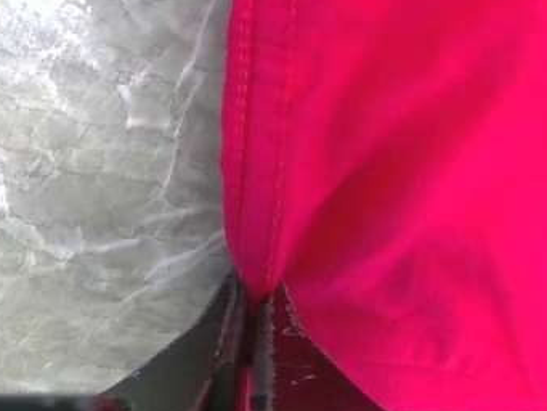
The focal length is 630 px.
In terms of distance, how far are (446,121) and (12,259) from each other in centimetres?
9.9

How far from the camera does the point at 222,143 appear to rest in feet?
0.418

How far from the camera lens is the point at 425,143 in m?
0.132

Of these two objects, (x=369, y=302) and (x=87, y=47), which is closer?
(x=87, y=47)

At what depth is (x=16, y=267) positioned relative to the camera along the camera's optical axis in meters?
0.141

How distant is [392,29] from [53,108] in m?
0.067

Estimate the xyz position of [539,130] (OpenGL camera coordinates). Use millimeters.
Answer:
(58, 16, -135)

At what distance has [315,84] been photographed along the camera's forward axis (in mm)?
124

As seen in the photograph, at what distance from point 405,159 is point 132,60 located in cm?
5.9

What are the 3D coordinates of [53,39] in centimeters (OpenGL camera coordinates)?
(-4.0, 3.0, -11.6)

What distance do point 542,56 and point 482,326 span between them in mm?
72

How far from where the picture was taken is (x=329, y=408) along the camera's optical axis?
76 mm

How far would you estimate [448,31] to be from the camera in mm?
121

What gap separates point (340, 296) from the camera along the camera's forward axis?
153mm

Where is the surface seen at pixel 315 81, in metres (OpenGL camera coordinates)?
(0.008, 0.024, -0.124)

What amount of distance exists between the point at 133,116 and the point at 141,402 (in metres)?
0.066

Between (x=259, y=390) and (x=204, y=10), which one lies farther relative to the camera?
(x=204, y=10)

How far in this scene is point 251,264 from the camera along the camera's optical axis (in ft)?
0.457

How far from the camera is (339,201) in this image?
0.139 metres

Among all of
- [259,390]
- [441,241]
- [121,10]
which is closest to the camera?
[259,390]

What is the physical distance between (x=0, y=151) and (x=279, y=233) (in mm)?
60

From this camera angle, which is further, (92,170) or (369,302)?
(369,302)

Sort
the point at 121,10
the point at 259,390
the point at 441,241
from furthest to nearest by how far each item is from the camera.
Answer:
the point at 441,241, the point at 121,10, the point at 259,390
